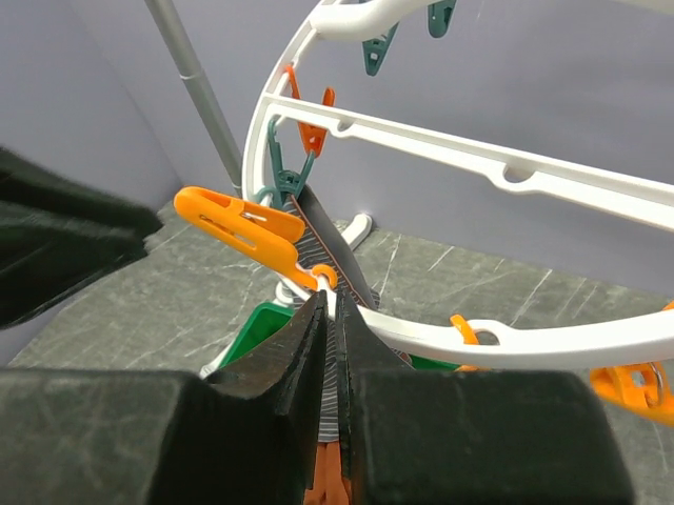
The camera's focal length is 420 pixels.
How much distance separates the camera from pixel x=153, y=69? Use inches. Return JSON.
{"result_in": 28.7}
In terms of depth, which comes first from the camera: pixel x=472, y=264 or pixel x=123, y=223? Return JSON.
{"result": "pixel x=123, y=223"}
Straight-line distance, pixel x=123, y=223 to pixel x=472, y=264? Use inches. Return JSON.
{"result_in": 21.8}
